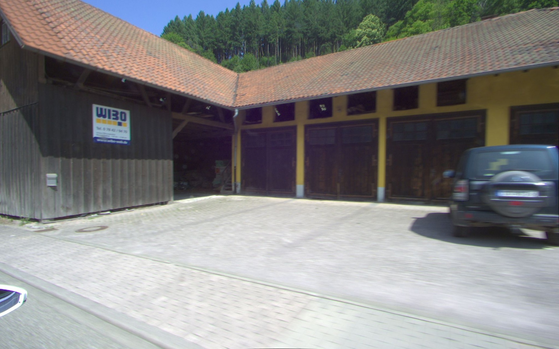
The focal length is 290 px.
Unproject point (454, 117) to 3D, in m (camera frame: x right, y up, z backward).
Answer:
(6.60, 2.25, -10.76)

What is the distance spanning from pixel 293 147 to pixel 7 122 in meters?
11.1

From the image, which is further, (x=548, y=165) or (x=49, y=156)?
(x=49, y=156)

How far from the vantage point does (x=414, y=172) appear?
1153 cm

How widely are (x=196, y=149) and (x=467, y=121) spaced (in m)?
19.8

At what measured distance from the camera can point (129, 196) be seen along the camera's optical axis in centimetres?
1092

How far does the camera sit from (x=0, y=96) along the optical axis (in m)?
10.3

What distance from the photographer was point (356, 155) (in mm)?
12730

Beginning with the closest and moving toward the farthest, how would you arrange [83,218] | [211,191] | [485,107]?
[83,218] → [485,107] → [211,191]

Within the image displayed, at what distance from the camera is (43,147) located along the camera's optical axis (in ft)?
28.3

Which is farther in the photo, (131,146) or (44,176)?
(131,146)

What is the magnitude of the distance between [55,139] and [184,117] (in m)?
5.20

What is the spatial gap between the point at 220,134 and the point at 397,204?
10.5 m

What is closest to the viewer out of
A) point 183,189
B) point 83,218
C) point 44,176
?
point 44,176

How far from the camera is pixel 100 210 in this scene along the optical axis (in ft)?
33.3

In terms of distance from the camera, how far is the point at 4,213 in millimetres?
10802

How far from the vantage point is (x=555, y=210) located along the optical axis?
4876 mm

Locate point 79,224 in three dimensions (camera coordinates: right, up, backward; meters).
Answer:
(-6.13, -1.32, -8.77)

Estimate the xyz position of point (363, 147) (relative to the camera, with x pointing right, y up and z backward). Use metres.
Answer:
(3.67, 1.35, -12.51)

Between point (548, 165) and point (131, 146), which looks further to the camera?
point (131, 146)

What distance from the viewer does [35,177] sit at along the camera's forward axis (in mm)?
8835

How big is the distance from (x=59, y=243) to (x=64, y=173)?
358 centimetres

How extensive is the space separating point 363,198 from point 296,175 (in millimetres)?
3466
